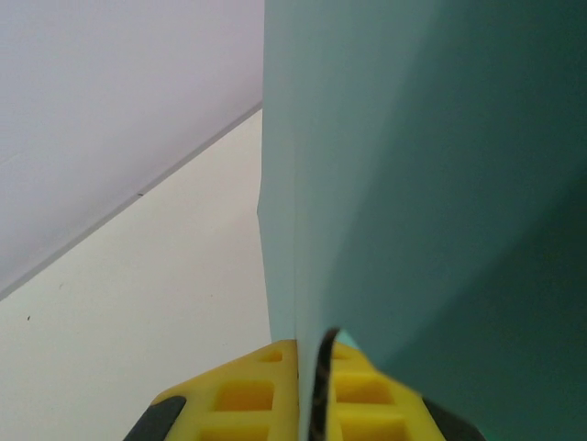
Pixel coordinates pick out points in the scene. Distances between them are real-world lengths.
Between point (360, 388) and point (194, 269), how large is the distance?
1.183 feet

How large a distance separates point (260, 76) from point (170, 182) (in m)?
0.258

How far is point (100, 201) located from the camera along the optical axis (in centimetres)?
49.8

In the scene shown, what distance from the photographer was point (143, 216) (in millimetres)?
472

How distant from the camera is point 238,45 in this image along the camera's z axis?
56.5 cm

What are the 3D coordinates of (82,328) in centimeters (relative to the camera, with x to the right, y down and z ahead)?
(-21.8, 11.2, 37.2)

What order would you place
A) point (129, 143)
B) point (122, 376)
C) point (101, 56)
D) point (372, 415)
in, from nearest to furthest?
point (372, 415) → point (122, 376) → point (101, 56) → point (129, 143)

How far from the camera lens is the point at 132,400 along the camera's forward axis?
32.0 cm

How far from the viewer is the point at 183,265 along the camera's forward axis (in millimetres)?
414

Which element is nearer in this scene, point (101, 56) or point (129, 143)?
point (101, 56)

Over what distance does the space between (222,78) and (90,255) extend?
33.1cm

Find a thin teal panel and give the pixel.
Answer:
(413, 184)

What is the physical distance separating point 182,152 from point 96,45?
182 mm

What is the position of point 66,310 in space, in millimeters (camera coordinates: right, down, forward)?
(-244, 97, 388)

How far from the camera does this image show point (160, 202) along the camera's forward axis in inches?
19.15

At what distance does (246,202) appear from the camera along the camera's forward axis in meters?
0.472

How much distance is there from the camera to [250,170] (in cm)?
51.4

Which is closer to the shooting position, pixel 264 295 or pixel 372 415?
pixel 372 415
